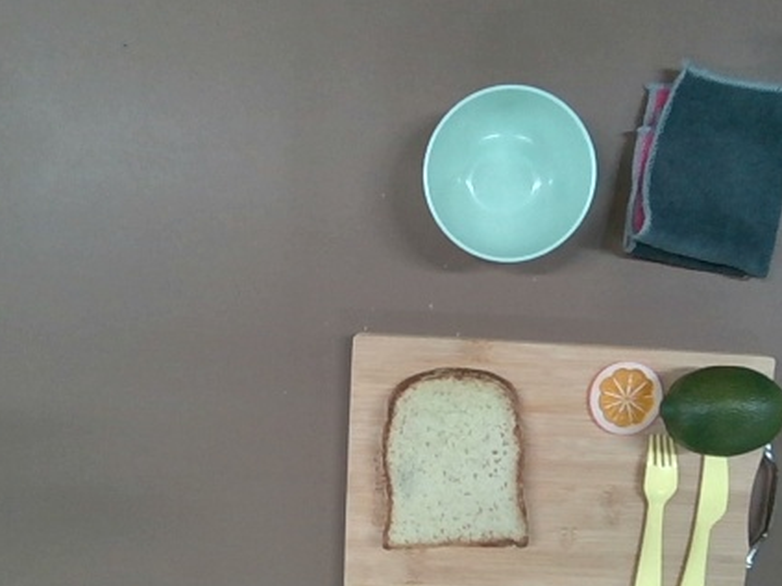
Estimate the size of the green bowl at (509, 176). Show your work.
Actual size ~ 12.0 cm
Edge pixels: (510, 85), (510, 261)
Size in the image = 261 - 85 = 176 px
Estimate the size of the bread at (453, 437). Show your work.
Actual size ~ 14.5 cm
Edge pixels: (453, 368), (455, 544)
Size in the image = sqrt((455 - 453)**2 + (544 - 368)**2) = 176 px
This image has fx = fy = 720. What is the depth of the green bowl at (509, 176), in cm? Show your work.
Distance = focal length * actual size / size in the image = 720 * 12.0 / 176 = 49.1 cm
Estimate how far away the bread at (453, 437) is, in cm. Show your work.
Distance = focal length * actual size / size in the image = 720 * 14.5 / 176 = 59.3 cm
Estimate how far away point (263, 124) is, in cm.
54.6
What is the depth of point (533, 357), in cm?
55.7
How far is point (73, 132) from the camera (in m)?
0.551
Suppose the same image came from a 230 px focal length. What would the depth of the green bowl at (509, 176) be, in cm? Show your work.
Distance = focal length * actual size / size in the image = 230 * 12.0 / 176 = 15.7 cm
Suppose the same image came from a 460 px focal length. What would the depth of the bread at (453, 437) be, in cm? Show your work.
Distance = focal length * actual size / size in the image = 460 * 14.5 / 176 = 37.9 cm
